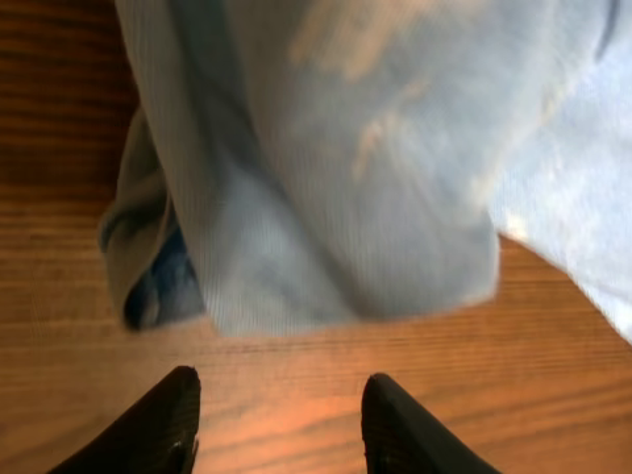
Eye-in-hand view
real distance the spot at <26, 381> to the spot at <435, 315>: 5 inches
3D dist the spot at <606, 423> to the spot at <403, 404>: 7 inches
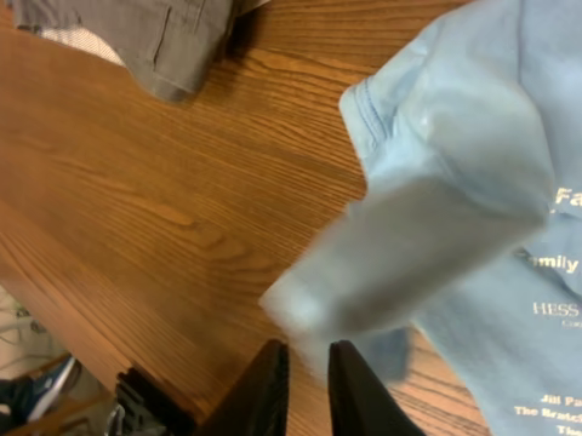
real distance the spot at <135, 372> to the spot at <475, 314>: 15 inches
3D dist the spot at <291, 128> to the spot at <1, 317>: 133 inches
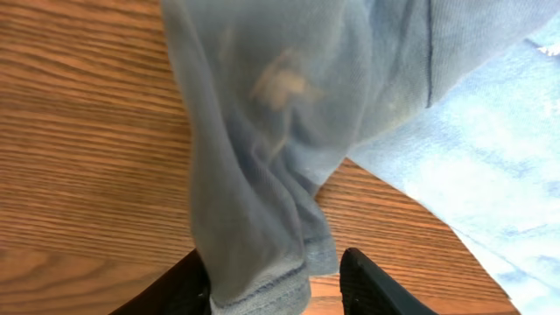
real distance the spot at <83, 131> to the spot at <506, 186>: 8 inches
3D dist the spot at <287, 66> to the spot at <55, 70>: 4 inches
